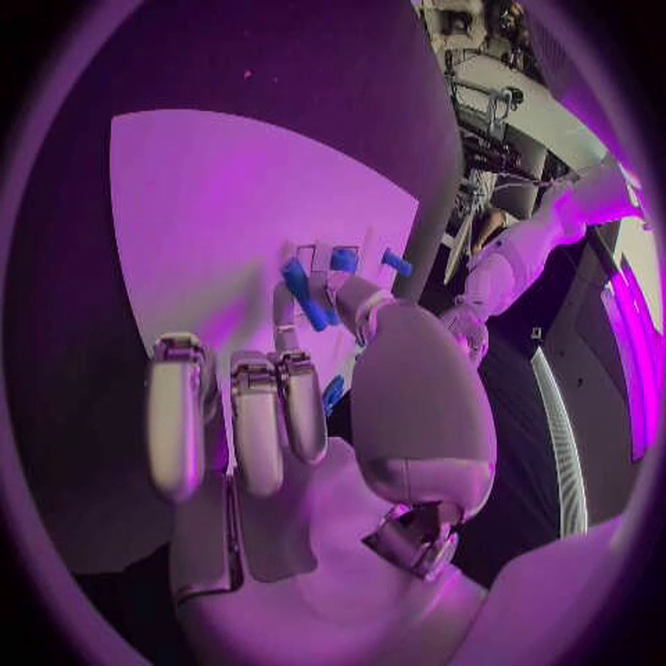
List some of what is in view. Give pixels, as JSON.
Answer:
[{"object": "blue peg", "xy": [303, 292]}]

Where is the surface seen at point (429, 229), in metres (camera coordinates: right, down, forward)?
(0.263, -0.214, 0.417)

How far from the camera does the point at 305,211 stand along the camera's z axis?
13.6 cm

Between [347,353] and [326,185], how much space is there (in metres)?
0.239

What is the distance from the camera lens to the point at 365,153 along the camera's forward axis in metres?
0.151

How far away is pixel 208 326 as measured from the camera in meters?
0.115

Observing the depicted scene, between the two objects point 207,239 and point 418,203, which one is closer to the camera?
point 207,239

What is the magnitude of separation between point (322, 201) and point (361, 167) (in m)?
0.058

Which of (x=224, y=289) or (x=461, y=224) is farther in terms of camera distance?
(x=461, y=224)

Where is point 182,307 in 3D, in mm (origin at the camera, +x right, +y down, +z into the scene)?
(-90, -12, 95)

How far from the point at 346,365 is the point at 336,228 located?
0.761ft

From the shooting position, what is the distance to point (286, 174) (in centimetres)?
10.9

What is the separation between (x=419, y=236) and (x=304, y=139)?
35.9 centimetres

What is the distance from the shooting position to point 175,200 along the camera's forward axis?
0.068 m

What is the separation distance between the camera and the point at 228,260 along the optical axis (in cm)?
10.7

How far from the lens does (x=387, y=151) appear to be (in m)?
0.172

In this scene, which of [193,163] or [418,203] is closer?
[193,163]

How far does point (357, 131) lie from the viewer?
131 mm
